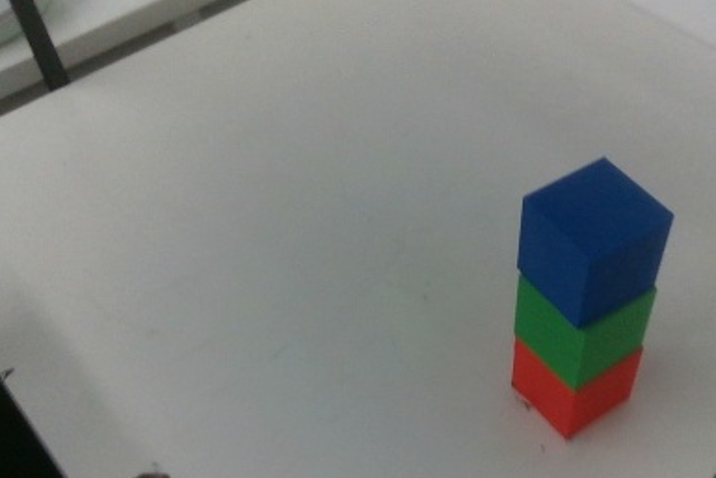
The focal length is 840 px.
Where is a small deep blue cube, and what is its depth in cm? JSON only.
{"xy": [594, 220], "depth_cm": 38.0}
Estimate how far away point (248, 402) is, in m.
0.513
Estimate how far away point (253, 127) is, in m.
0.664
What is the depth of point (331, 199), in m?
0.612
